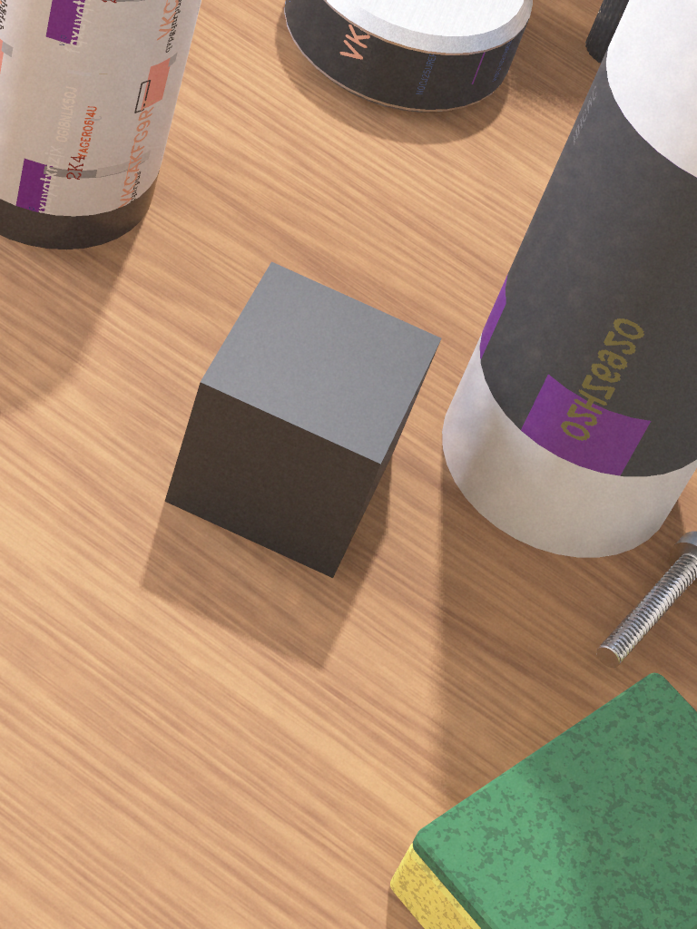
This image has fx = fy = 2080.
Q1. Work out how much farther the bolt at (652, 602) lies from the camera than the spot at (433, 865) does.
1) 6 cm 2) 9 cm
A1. 2)

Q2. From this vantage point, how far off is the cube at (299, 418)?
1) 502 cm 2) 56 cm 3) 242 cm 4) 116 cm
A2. 2)

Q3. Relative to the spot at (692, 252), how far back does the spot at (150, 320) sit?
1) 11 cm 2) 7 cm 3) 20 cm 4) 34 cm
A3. 1)

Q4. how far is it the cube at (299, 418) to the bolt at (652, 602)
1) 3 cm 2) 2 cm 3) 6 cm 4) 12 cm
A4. 4)

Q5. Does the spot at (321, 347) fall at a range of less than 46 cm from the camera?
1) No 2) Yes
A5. 1)

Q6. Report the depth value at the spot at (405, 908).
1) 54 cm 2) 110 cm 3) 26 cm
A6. 1)

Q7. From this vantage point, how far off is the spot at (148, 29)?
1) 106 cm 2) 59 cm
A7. 2)

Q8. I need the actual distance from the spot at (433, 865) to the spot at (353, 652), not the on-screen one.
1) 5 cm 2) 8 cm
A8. 2)

